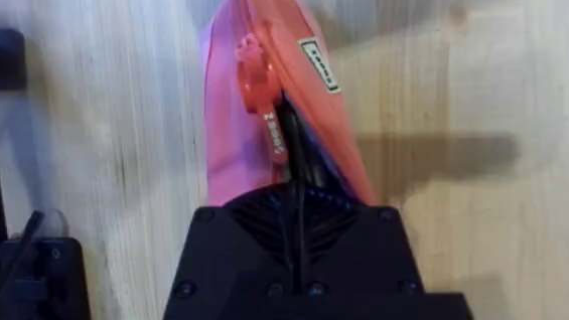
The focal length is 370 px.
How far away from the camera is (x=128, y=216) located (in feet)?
0.98

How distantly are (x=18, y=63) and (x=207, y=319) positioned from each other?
28.1 centimetres

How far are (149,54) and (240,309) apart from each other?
0.738 feet

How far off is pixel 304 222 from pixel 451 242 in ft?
0.48

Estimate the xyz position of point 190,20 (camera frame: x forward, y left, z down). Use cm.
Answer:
(26.8, 6.8, -10.1)

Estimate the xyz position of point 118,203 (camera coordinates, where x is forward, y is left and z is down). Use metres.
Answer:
(0.299, 0.133, 0.035)

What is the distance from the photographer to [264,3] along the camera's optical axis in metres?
0.20

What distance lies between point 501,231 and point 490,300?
1.98 inches

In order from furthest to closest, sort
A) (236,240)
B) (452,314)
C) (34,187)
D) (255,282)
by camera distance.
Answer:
1. (34,187)
2. (236,240)
3. (255,282)
4. (452,314)

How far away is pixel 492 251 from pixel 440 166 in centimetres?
6.9

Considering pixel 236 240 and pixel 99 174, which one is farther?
pixel 99 174

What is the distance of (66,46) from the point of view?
288 mm

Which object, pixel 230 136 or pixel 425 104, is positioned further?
pixel 425 104

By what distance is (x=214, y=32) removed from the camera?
224 mm

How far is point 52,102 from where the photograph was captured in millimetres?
297

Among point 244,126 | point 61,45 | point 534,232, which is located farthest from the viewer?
point 61,45

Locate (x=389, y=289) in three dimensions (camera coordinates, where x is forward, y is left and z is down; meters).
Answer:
(0.125, -0.036, 0.044)

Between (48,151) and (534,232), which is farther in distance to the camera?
(48,151)

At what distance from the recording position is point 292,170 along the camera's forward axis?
0.624ft

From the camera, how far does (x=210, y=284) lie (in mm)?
133

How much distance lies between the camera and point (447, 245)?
256 mm

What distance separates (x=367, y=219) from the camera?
158 millimetres
